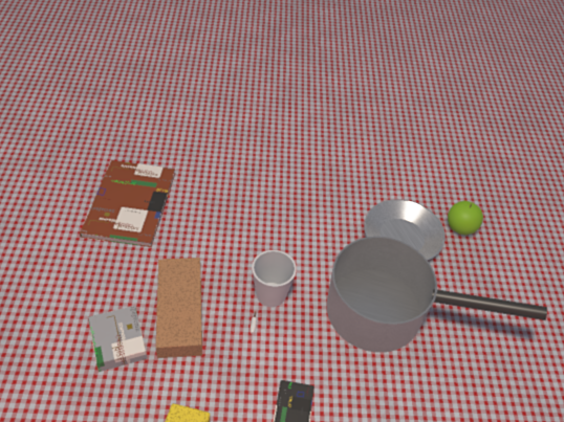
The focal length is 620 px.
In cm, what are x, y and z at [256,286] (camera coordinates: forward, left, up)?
(102.7, 4.2, -12.4)

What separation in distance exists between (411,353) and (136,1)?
1.16 metres

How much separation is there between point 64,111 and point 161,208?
0.36 meters

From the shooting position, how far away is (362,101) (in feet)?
4.72

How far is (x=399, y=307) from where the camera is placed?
1072 millimetres

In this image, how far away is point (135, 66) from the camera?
145.8 cm

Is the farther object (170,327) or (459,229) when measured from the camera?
(459,229)

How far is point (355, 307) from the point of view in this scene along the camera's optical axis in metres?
1.07

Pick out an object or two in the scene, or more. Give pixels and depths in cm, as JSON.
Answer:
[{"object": "box", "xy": [116, 338], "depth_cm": 97.1}, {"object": "card", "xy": [293, 409], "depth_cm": 94.3}, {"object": "plate", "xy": [407, 225], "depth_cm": 119.4}]

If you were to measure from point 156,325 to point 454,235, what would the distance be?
22.96 inches

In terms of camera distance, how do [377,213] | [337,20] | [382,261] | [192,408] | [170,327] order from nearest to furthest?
[192,408] < [170,327] < [382,261] < [377,213] < [337,20]

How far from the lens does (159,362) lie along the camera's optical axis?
979 mm

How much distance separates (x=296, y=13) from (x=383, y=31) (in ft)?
0.78

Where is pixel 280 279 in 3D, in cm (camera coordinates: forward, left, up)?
(107.4, 0.3, -11.7)

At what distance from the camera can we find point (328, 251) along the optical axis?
1.15 metres

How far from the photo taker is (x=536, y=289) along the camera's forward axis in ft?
3.68

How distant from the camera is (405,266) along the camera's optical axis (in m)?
1.08

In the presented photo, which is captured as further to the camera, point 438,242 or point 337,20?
point 337,20
